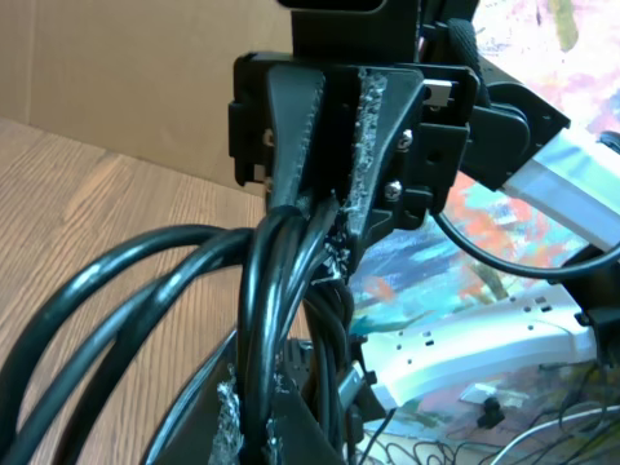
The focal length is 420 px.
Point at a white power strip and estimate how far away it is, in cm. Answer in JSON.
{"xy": [491, 349], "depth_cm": 38.4}
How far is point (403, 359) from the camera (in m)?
0.41
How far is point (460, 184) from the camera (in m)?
0.97
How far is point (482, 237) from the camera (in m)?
1.06
